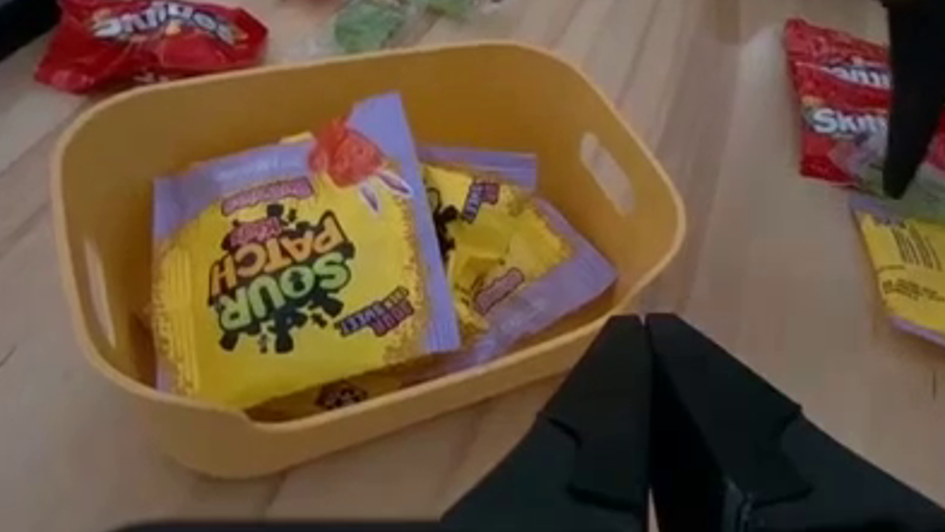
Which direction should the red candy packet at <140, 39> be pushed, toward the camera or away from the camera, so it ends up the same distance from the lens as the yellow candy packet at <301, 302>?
toward the camera

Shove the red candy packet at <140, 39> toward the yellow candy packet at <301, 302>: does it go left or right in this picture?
right

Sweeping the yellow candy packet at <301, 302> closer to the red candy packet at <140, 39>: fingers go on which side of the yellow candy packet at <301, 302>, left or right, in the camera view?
right

